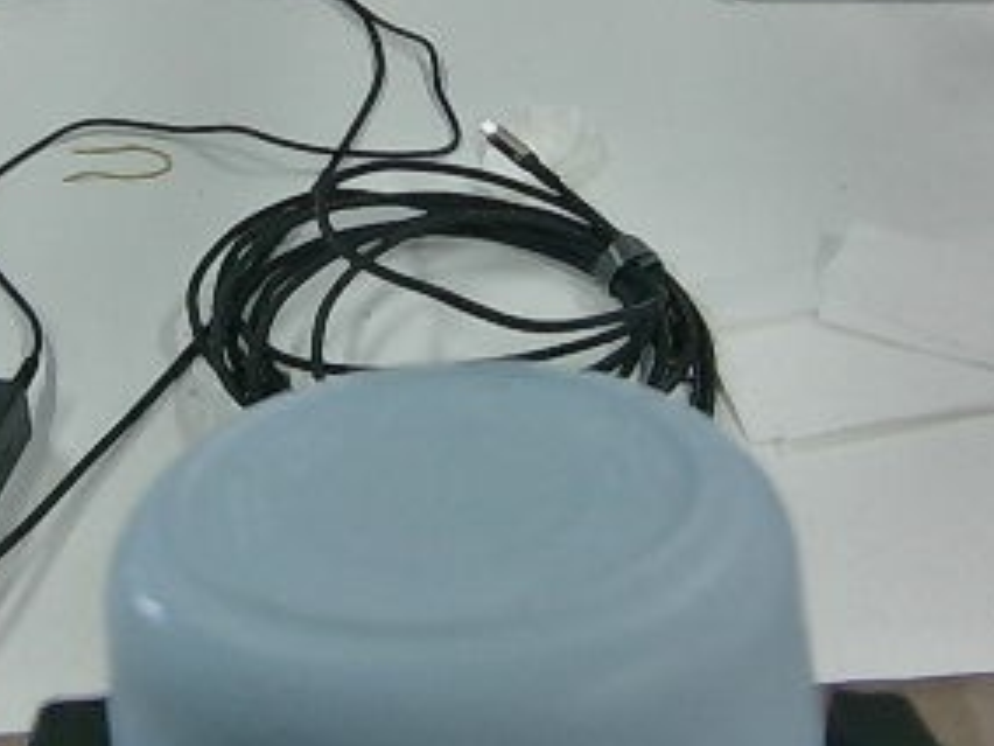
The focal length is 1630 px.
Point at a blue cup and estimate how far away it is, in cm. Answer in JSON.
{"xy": [470, 723], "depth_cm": 11.0}
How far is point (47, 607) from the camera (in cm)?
59.8
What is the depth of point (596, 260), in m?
0.739
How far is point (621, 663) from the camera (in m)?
0.113
